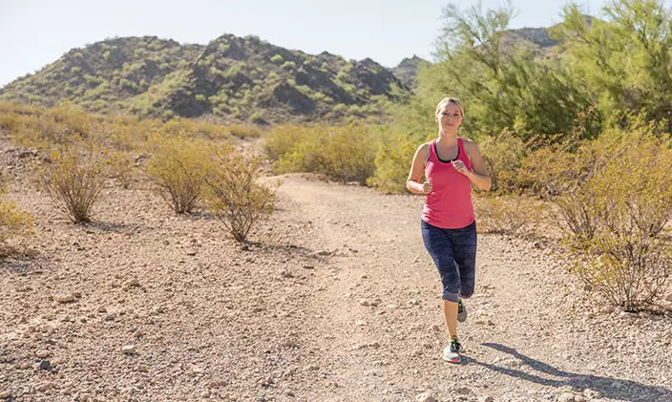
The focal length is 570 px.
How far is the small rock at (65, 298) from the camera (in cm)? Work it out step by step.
Edge pixels: (54, 300), (77, 297)
Physical size ≈ 20.0 cm
Size in the image = √((77 − 54)² + (300 − 297)²) = 23 px
Depth = focal length × physical size / size in the image = 570 × 20.0 / 23 = 495.7 cm
